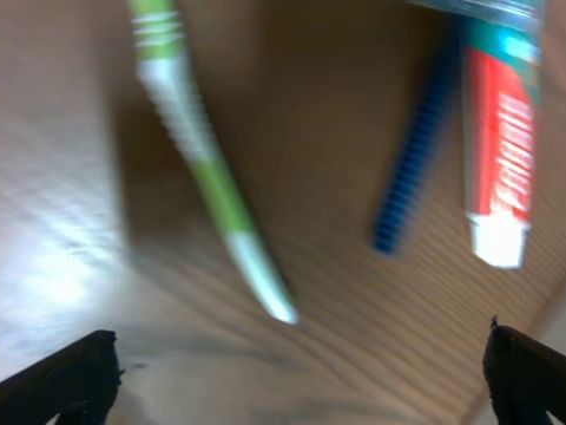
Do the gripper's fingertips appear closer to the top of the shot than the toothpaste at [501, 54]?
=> no
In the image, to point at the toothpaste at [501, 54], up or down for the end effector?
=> up
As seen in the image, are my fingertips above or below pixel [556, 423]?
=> above
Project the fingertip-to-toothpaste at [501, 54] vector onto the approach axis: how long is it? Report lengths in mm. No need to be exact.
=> 106 mm
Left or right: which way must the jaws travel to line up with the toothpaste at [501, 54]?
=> right
